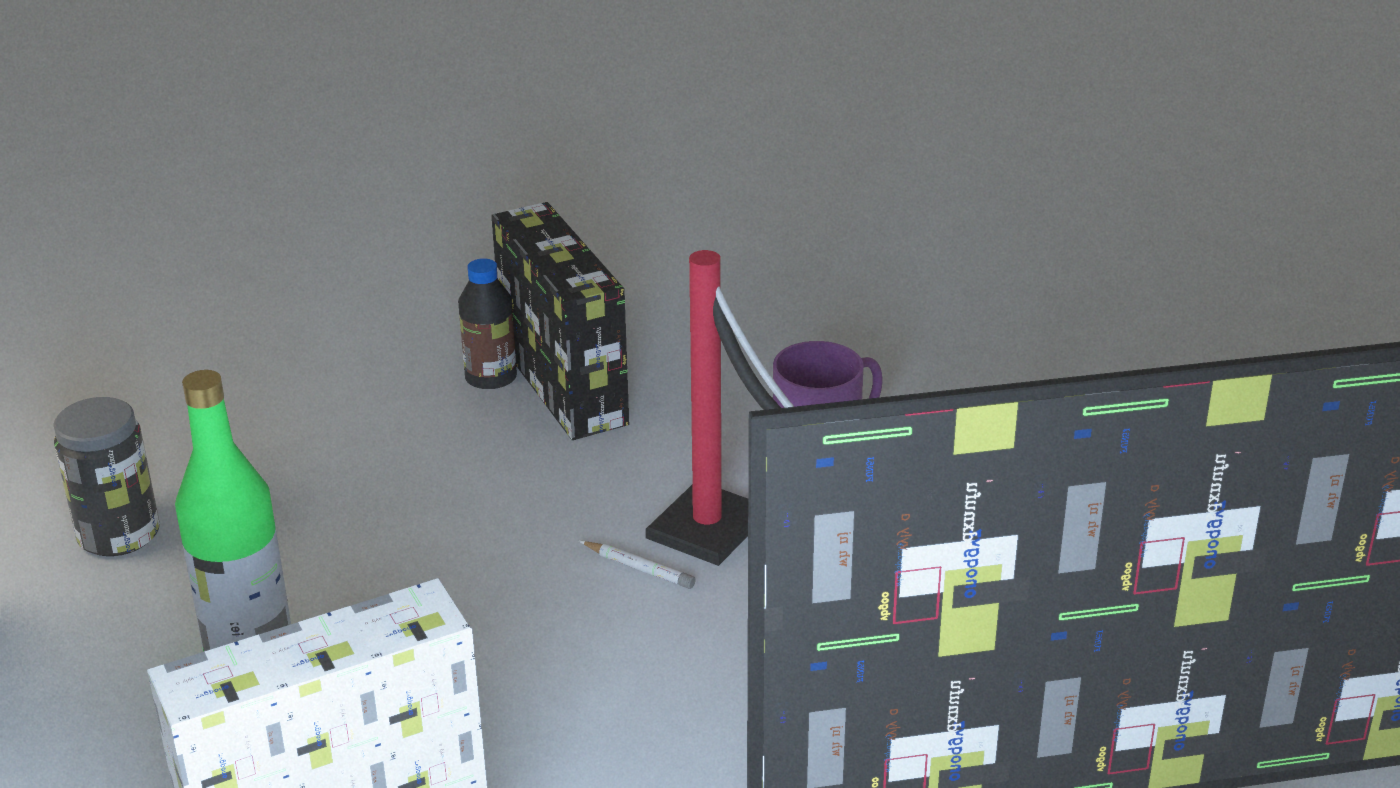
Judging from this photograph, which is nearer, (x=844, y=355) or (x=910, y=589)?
(x=910, y=589)

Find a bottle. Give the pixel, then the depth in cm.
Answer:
(227, 527), 158.8 cm

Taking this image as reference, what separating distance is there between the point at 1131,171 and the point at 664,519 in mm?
930

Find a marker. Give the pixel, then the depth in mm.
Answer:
(642, 564), 1821 mm

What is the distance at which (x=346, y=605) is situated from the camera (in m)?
1.79

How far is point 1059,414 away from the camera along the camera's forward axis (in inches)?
46.72

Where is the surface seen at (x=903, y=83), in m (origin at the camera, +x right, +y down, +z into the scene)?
(0.278, -0.424, 2.708)

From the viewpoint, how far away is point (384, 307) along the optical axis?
2227 mm

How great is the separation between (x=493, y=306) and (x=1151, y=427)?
97.0 centimetres

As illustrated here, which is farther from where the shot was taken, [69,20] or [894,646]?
[69,20]

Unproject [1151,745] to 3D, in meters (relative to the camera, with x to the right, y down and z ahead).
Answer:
(0.309, 0.241, 1.358)

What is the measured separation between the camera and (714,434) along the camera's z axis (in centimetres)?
180.9

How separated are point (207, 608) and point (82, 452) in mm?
245

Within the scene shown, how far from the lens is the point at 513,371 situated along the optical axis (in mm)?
2094

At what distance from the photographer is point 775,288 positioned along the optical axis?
2.25 m

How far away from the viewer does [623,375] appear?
1.99 m

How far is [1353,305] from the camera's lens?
2211 mm

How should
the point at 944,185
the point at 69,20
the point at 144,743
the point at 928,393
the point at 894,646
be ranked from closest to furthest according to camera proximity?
the point at 928,393 < the point at 894,646 < the point at 144,743 < the point at 944,185 < the point at 69,20

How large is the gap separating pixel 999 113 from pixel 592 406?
896mm
